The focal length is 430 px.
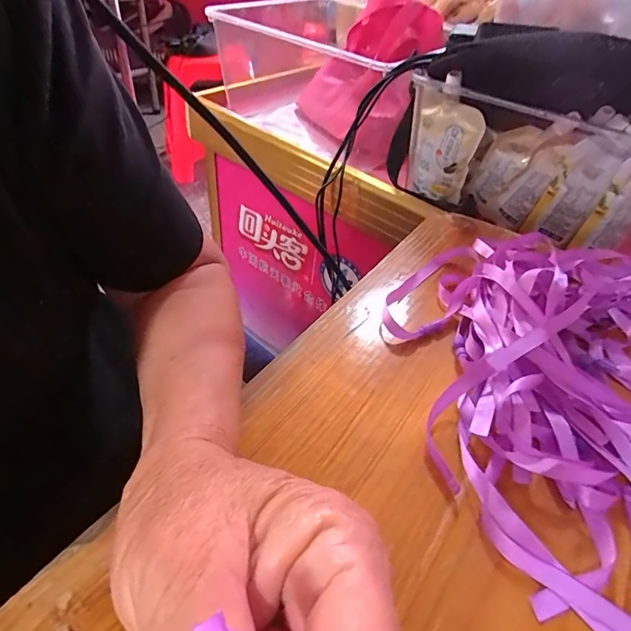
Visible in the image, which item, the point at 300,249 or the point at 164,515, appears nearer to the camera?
the point at 164,515

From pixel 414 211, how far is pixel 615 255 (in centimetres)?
22.3

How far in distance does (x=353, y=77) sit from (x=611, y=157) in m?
0.471

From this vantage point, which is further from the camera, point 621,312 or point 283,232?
point 283,232

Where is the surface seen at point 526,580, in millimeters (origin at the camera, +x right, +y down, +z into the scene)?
(99, 124, 199)

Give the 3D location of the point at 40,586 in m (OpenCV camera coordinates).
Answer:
(-0.124, 0.121, 0.191)

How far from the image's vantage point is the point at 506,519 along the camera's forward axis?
210 millimetres

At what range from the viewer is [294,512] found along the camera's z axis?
0.365ft

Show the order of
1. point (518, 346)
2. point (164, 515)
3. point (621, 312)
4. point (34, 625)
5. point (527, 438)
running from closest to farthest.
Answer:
point (164, 515)
point (34, 625)
point (527, 438)
point (518, 346)
point (621, 312)

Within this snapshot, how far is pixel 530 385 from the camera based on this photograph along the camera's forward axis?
0.858ft

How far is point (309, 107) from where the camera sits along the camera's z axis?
715mm

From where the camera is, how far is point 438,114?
47.2 cm

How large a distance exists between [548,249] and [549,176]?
143 mm

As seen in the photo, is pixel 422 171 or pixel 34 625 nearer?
pixel 34 625

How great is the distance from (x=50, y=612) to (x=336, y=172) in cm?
51.0

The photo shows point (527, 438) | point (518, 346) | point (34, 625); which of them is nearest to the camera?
point (34, 625)

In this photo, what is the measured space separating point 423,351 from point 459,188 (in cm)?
29.6

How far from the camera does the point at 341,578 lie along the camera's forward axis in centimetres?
9.6

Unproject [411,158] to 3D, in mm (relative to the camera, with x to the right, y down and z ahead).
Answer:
(119, -194, 527)

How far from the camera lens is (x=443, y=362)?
0.298 m

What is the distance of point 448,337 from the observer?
31.6cm

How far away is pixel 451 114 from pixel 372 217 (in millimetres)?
150

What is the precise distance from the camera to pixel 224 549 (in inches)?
3.96
